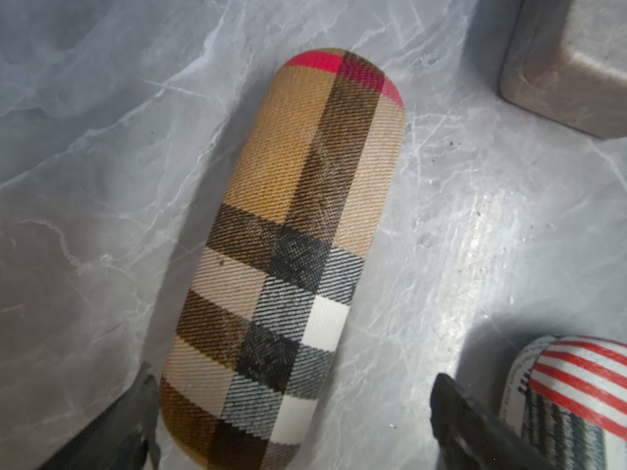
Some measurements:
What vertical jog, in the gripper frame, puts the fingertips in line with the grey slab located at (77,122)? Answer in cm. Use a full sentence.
The TCP, moving up or down in the end effector's frame to center on the grey slab located at (77,122), needs to go 7.0 cm up.

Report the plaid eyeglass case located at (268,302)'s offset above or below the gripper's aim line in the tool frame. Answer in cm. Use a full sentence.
The TCP, moving up or down in the gripper's own frame to center on the plaid eyeglass case located at (268,302), needs to go 2.3 cm up.

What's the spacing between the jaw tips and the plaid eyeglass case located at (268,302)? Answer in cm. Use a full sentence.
The gap between the jaw tips and the plaid eyeglass case is about 2.9 cm.

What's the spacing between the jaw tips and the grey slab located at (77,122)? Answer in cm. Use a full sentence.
The gap between the jaw tips and the grey slab located at (77,122) is about 15.5 cm.

